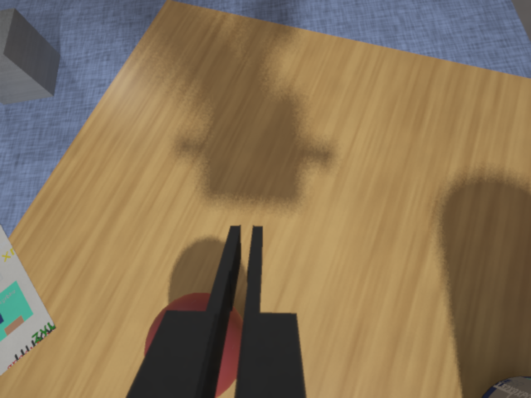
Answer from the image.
vertical distance from gripper axis to the block (tool frame), in metres? -> Target offset 0.091 m up.
Relative to the TCP, is the block off to the right? -> no
How far does the point at <353, 186> sit from the gripper fingertips, in metres? -> The gap is 0.101 m.
After going 0.05 m forward, am I still short of the point at <523, 65>? -> yes
Along the approach direction, how far is the block past the fingertips, in metres? -> Roughly 0.134 m.
Is the point at <499, 210> within a radius of 0.38 m around the gripper fingertips? -> yes
